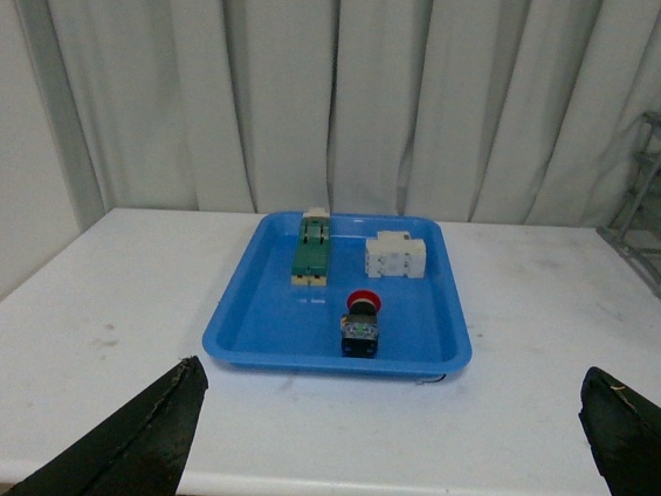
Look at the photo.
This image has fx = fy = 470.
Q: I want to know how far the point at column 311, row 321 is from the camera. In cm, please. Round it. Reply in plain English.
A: Maybe 53 cm.
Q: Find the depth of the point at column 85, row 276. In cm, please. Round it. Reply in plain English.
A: Looks like 61 cm.
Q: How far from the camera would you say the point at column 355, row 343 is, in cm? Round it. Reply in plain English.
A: I'd estimate 46 cm.
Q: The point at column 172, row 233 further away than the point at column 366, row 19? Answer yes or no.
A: Yes
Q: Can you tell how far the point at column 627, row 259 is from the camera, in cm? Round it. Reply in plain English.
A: About 65 cm.
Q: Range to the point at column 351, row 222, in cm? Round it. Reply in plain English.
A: 71 cm, roughly.
